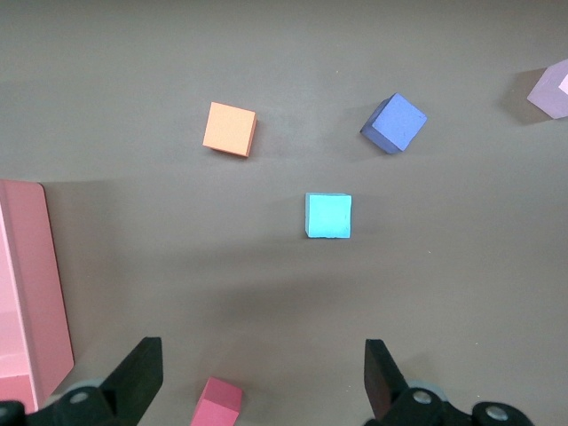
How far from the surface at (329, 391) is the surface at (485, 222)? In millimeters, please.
386

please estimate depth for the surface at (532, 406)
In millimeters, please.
607

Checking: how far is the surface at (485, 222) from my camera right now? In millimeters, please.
565

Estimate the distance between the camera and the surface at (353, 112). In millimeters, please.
533

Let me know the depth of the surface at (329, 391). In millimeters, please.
582

